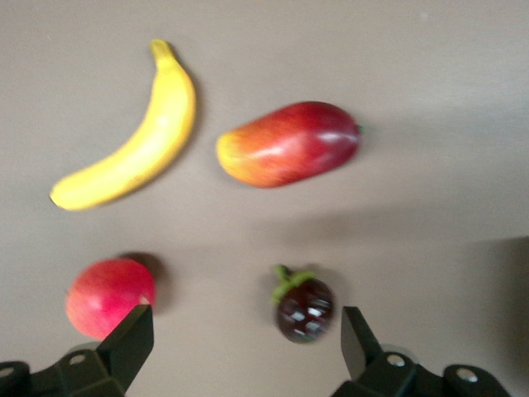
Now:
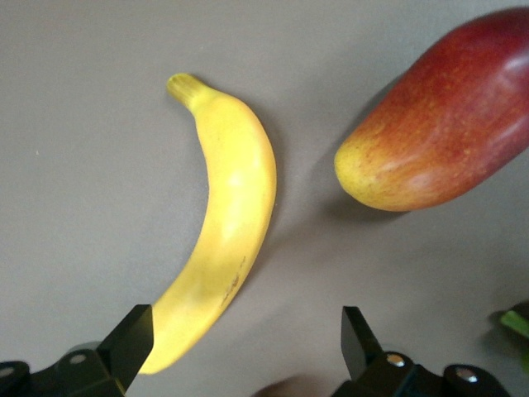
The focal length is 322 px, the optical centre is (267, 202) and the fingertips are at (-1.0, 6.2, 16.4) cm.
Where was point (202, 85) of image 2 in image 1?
[170, 55]
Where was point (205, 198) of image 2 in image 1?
[140, 122]
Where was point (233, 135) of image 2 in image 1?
[172, 95]
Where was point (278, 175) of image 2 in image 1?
[193, 131]
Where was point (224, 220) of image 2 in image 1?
[144, 141]
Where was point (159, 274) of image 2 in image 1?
[96, 154]
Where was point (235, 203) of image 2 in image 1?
[153, 134]
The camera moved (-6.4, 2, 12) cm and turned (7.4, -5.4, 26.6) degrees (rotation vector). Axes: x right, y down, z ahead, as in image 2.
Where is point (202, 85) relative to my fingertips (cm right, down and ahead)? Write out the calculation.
In image 1: (170, 55)
Lens distortion: small
With the camera's turn undone = (170, 55) rotated by (-7.4, 5.4, -26.6) degrees = (162, 152)
Parallax in y = 152 − 85 = 67 px
Pixels from centre = 152 − 202 = -50 px
Depth = (focal length × move down − pixels from centre × move ahead) ÷ parallax = (322 × 2 − (-50) × 12) ÷ 67 = (644 − (-600)) ÷ 67 = 1244 ÷ 67 = 18.6 cm
Right of the camera = (x − centre x) × depth ÷ focal length = (202 − 267) × 18.6 ÷ 322 = -3.8 cm
Down from the camera = (y − centre y) × depth ÷ focal length = (85 − 202) × 18.6 ÷ 322 = -6.8 cm
From the fingertips = (right, down, depth) − fingertips = (-3.8, -6.8, 18.6) − (-1.0, 6.2, 16.4) = (-2.8, -13.0, 2.2) cm
Between the fingers? no
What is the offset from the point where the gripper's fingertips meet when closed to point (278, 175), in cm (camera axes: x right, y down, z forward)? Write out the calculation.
In image 1: (193, 131)
Lens distortion: small
With the camera's turn undone = (193, 131) rotated by (-7.4, 5.4, -26.6) degrees = (210, 205)
Parallax in x = 210 − 278 = -68 px
Pixels from centre = 210 − 267 = -57 px
Depth = (focal length × move right − pixels from centre × move ahead) ÷ parallax = (322 × (-6.4) − (-57) × 12) ÷ (-68) = (-2060.8 − (-684)) ÷ (-68) = -1376.8 ÷ (-68) = 20.2 cm
Right of the camera = (x − centre x) × depth ÷ focal length = (278 − 267) × 20.2 ÷ 322 = 0.7 cm
Down from the camera = (y − centre y) × depth ÷ focal length = (175 − 202) × 20.2 ÷ 322 = -1.7 cm
From the fingertips = (right, down, depth) − fingertips = (0.7, -1.7, 20.2) − (-1.0, 6.2, 16.4) = (1.7, -7.9, 3.8) cm
Between the fingers? no
